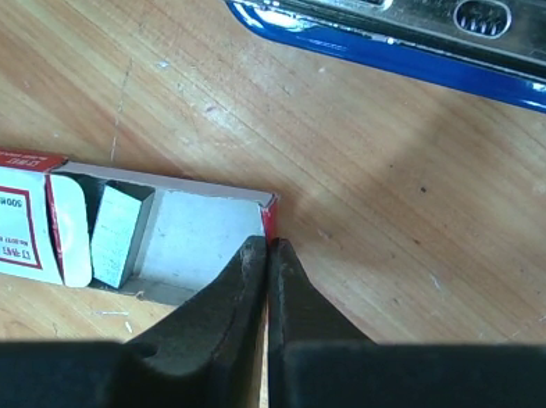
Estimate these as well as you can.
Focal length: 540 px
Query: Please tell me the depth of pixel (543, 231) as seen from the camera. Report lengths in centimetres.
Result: About 13.1 centimetres.
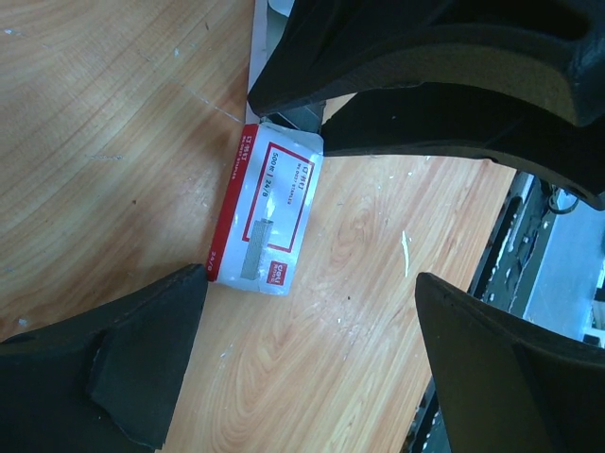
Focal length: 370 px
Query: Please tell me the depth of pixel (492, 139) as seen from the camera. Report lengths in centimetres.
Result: About 12.7 centimetres.
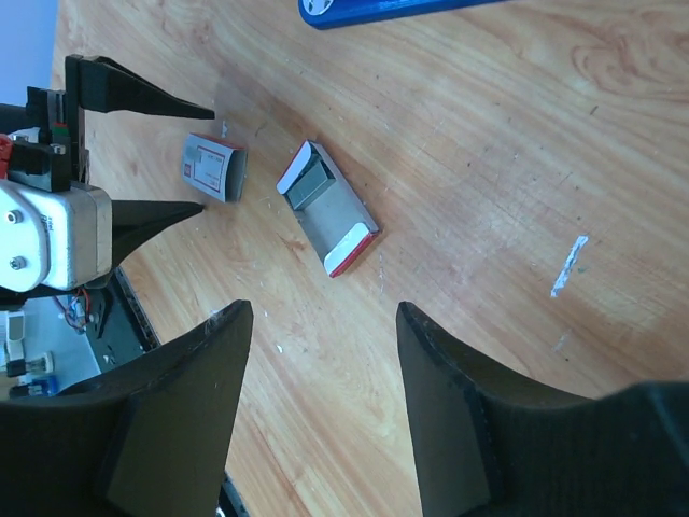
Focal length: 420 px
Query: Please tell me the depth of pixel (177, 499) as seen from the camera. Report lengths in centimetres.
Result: About 8.3 centimetres.
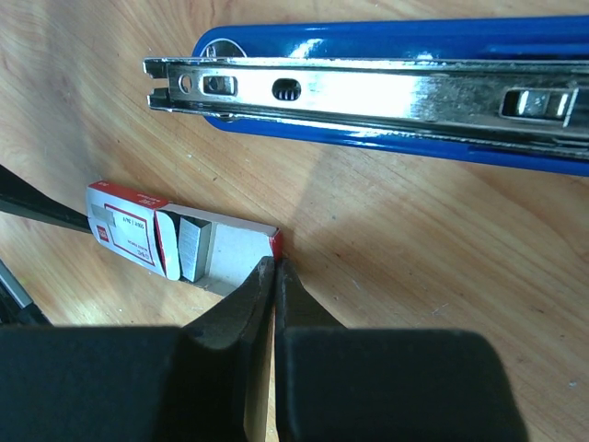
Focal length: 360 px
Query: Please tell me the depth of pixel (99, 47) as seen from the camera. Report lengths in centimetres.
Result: About 17.9 centimetres.
